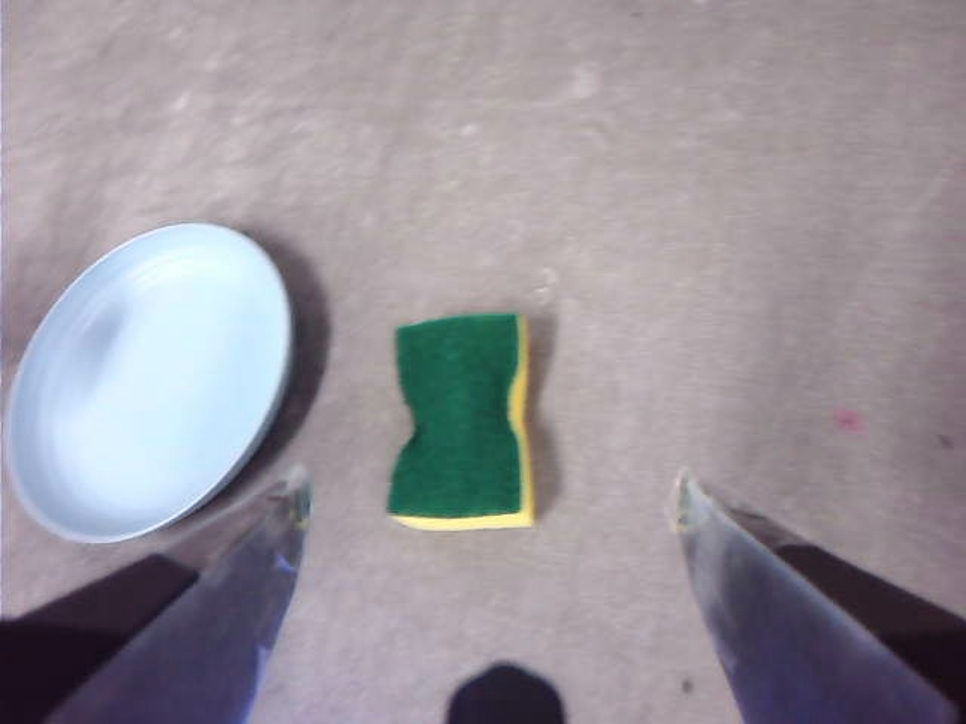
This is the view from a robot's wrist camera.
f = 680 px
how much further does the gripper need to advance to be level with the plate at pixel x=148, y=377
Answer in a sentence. The forward offset of the plate at pixel x=148, y=377 from the gripper's fingertips along the approach axis is 27.9 cm.
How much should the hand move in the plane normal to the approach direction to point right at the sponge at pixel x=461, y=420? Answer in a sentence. The alignment correction needed for the sponge at pixel x=461, y=420 in the end effector's frame is 1.6 cm to the left and 7.1 cm down.
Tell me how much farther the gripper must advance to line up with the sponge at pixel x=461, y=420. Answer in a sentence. The along-axis distance from the fingertips to the sponge at pixel x=461, y=420 works out to 17.6 cm.
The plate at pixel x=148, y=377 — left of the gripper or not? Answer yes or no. yes
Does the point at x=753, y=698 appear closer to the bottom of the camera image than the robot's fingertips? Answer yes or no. Yes.
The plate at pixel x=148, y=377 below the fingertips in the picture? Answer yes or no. No.
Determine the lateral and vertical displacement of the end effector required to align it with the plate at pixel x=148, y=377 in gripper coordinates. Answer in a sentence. To center the plate at pixel x=148, y=377 on the tool axis, the gripper moves 21.5 cm to the left and 9.2 cm down.
